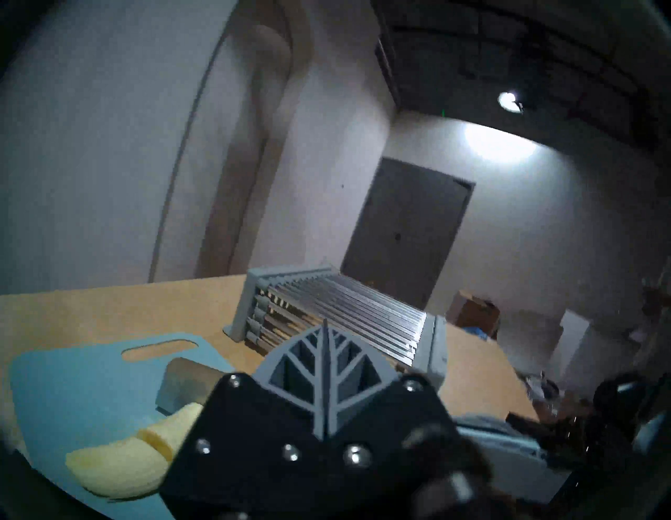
What's the spatial distance between the spot at (144, 254) and the spot at (504, 443)? (in m)
=> 1.527
Give me the range from the camera to the spot at (104, 129). (in m)
=> 0.851
Guess how far the spot at (504, 443) is from the lens. (in m)
=> 0.128
How far apart are the spot at (480, 50) and the spot at (471, 390) in real space, point to point? (in m)
=> 4.722
How far would I have to move to get from the spot at (558, 402) to the spot at (203, 23) in a straight line? (in m)
=> 4.033
